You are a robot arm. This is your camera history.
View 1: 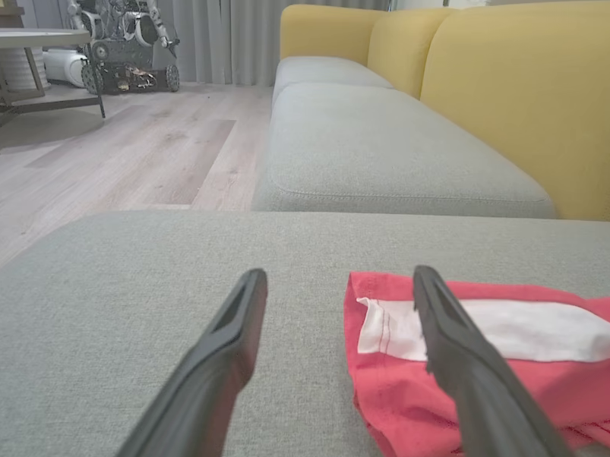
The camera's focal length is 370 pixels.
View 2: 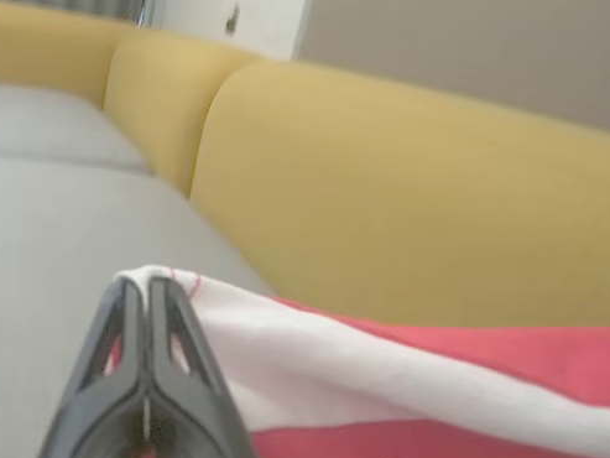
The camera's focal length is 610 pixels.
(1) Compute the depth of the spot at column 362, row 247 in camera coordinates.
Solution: about 0.87 m
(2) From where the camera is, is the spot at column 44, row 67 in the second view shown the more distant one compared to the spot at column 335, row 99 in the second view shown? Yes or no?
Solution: yes
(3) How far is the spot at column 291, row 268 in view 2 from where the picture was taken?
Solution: about 1.02 m
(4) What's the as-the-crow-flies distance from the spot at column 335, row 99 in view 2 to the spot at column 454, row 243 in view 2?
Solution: about 0.40 m
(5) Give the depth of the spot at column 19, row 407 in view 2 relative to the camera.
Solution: about 0.50 m
